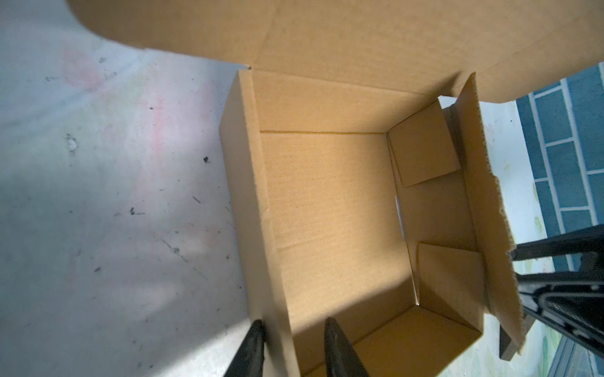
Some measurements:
**Which is more close to camera, the spot at pixel column 467, row 61 or the spot at pixel column 392, row 351?**
spot at pixel column 467, row 61

**Distance of the spot at pixel column 114, row 185 from the lens in m? Number only.**
0.098

**What is the distance between the camera and the spot at pixel column 295, row 25 in m? Number only.**
0.065

**Of the spot at pixel column 282, row 355 and the spot at pixel column 428, row 236, which has the smaller depth?**
spot at pixel column 282, row 355

**From this vantage point, how far off is the spot at pixel column 69, row 206 in m? Number only.**
0.090

